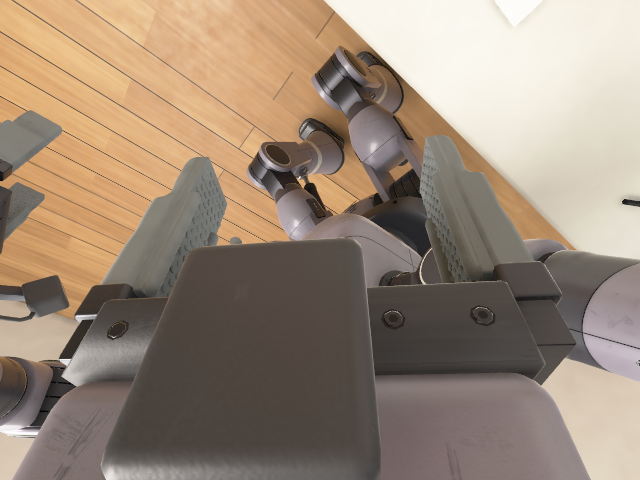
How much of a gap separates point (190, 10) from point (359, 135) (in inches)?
30.53

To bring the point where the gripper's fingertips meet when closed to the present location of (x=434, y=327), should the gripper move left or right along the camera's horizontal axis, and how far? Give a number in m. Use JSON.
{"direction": "right", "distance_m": 0.024}

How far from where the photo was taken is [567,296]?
0.746ft

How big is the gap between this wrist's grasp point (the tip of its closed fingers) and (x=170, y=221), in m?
0.07

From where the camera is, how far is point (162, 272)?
10.3 cm

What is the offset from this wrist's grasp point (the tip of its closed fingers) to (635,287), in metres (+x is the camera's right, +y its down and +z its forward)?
(0.189, 0.059, 0.043)

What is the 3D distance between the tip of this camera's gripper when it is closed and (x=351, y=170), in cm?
132.8

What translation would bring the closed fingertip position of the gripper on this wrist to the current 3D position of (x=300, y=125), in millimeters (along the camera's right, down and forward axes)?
(-76, -421, 1158)

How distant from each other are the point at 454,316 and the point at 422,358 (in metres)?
0.01

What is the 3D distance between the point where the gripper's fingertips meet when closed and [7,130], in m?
0.30

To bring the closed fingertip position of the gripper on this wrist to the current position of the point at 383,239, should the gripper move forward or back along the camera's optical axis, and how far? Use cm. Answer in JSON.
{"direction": "forward", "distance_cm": 29.7}

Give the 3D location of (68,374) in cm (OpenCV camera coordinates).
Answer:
(-5.2, 2.8, 6.8)

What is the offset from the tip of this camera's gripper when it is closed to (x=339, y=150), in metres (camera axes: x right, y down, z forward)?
(0.073, -0.297, 1.066)

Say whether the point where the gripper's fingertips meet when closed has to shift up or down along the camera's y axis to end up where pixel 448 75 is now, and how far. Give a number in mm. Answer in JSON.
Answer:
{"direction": "up", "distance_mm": 215}

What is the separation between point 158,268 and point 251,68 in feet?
4.09

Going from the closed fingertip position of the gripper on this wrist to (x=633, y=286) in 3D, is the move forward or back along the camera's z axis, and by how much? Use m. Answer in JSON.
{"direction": "forward", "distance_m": 0.044}

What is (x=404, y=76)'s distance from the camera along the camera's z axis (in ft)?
1.66

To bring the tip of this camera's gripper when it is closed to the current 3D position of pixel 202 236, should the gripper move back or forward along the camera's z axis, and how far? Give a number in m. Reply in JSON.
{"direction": "back", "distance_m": 0.018}

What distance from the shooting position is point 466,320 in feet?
0.22

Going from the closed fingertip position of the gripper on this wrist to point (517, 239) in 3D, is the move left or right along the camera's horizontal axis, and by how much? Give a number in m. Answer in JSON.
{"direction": "right", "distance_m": 0.056}
